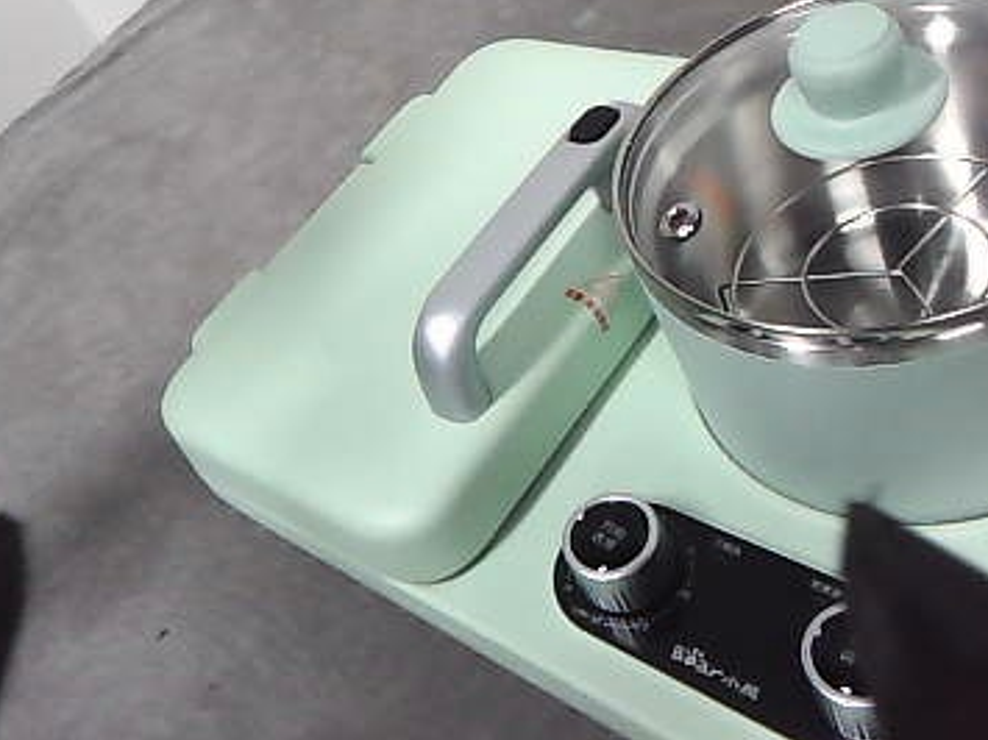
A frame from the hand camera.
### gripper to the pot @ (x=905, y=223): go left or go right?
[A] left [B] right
[B] right

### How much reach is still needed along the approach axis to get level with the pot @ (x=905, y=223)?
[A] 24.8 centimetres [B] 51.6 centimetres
[A] 24.8 centimetres

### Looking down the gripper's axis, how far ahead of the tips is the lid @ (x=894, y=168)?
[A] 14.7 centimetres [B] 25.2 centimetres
[B] 25.2 centimetres

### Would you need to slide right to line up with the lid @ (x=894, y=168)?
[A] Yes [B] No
[A] Yes

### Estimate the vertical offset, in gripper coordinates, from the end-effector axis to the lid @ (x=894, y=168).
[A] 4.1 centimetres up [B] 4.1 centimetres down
[B] 4.1 centimetres down

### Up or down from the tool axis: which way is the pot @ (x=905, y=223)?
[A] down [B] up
[A] down

